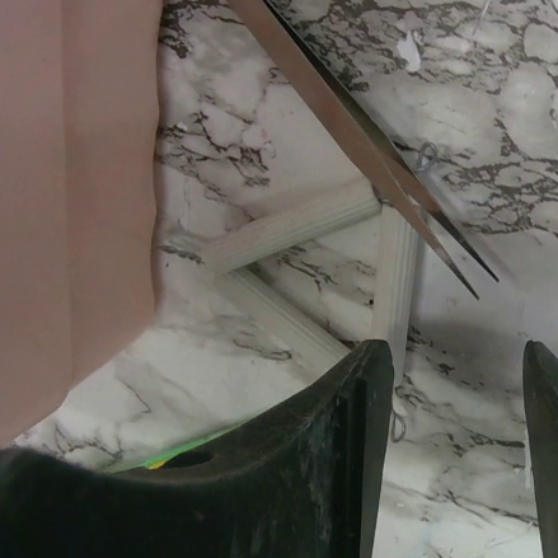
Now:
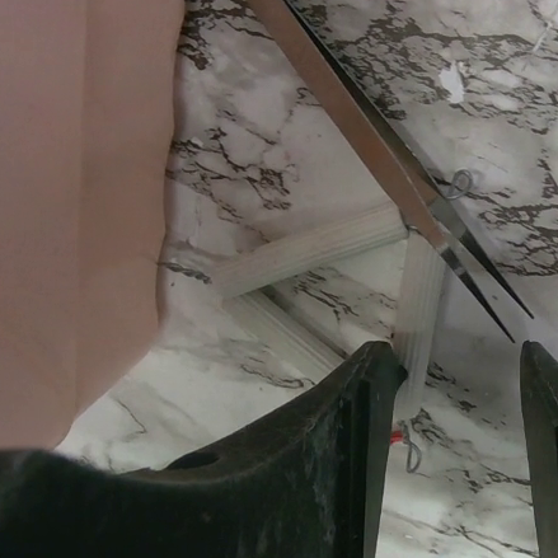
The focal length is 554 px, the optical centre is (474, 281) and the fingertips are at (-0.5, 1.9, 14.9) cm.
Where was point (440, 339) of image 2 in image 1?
[417, 305]
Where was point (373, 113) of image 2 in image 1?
[338, 89]
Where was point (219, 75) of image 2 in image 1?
[198, 62]
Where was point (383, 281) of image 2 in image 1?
[359, 249]
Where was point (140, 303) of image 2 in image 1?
[137, 284]
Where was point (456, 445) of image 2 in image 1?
[439, 409]
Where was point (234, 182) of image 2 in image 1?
[217, 162]
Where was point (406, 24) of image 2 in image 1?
[363, 0]
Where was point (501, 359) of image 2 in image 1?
[474, 319]
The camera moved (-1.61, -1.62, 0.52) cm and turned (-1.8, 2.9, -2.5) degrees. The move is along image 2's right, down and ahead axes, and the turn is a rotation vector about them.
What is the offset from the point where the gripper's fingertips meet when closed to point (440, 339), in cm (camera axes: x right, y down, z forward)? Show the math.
Same point in image 1: (417, 305)
Lens distortion: small
Without the rotation = (417, 305) rotated by (1.8, -2.9, 2.5) degrees = (388, 285)
Disparity in y = 285 − 339 = -54 px
Pixels from centre = 285 − 281 = 4 px
Depth = (focal length × move down − pixels from centre × move ahead) ÷ disparity = (554 × (-1.62) − 4 × 0.52) ÷ (-54) = (-897.48 − 2.08) ÷ (-54) = -899.56 ÷ (-54) = 16.7 cm
Right of the camera = (x − centre x) × depth ÷ focal length = (440 − 474) × 16.7 ÷ 554 = -1.0 cm
Down from the camera = (y − centre y) × depth ÷ focal length = (339 − 281) × 16.7 ÷ 554 = 1.7 cm
Offset = (right, down, depth) − fingertips = (-1.0, 1.7, 16.7) − (-0.5, 1.9, 14.9) = (-0.5, -0.2, 1.8) cm
Between the fingers? maybe
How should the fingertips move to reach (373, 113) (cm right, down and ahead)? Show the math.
Same point in image 1: (338, 89)
Lens distortion: small
Without the rotation = (338, 89) rotated by (1.8, -2.9, 2.5) degrees = (315, 60)
Disparity in x = 315 − 373 = -58 px
Pixels from centre = 315 − 474 = -159 px
Depth = (focal length × move right − pixels from centre × move ahead) ÷ disparity = (554 × (-1.61) − (-159) × 0.52) ÷ (-58) = (-891.94 − (-82.68)) ÷ (-58) = -809.26 ÷ (-58) = 14.0 cm
Right of the camera = (x − centre x) × depth ÷ focal length = (373 − 474) × 14.0 ÷ 554 = -2.6 cm
Down from the camera = (y − centre y) × depth ÷ focal length = (113 − 281) × 14.0 ÷ 554 = -4.2 cm
Offset = (right, down, depth) − fingertips = (-2.6, -4.2, 14.0) − (-0.5, 1.9, 14.9) = (-2.1, -6.1, -0.9) cm
Between the fingers? no
